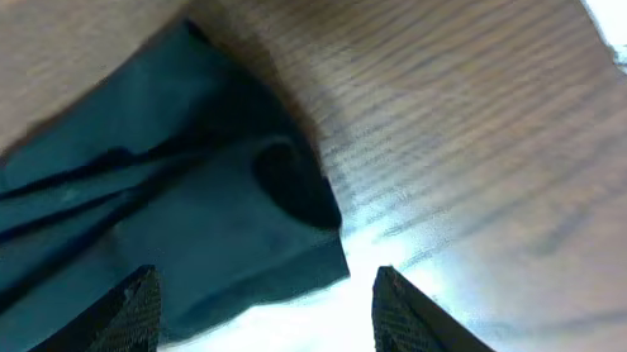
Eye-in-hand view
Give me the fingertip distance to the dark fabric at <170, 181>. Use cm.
8.3 cm
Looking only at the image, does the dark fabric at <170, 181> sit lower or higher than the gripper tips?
higher
